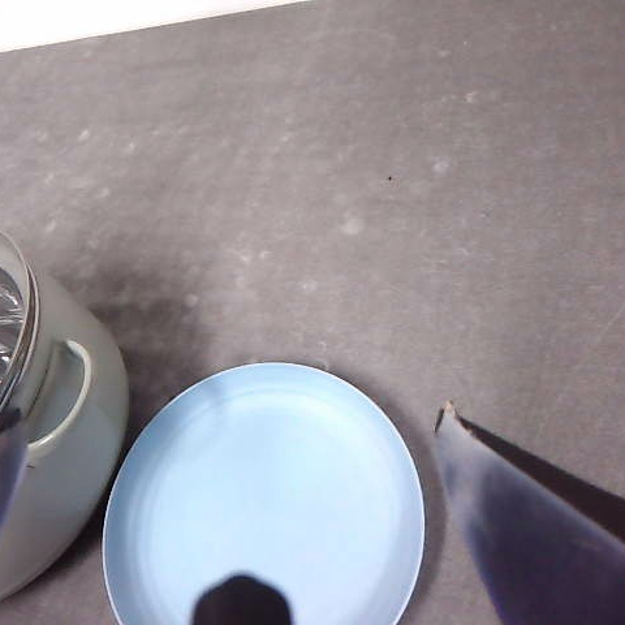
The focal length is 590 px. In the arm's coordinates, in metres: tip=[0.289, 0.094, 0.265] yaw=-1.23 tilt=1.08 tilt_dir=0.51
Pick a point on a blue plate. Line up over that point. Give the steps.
Blue plate: pixel (281, 508)
Where the gripper would land: below the image
Error right in the image ≈ 0.016 m
Error up in the image ≈ -0.030 m (measured in the arm's xy plane; from this camera angle, the point appears above the landing spot)
Image right, in the arm's axes = (cos(yaw), sin(yaw)) = (cos(-1.23), sin(-1.23)) = (0.334, -0.942)
Image up, in the arm's axes = (-sin(yaw), cos(yaw)) = (0.942, 0.334)
Move = error right × image right + error up × image up = 0.016 × (0.334, -0.942) + (-0.030) × (0.942, 0.334) = (-0.023, -0.025) m
Goal = tip + move = (0.289, 0.094) + (-0.023, -0.025) = (0.266, 0.069) m
Distance to move = √((-0.023)² + (-0.025)²) = 0.034 m
Lined up before moving (within 0.02 m)? 0.034 ≥ 0.02, so no
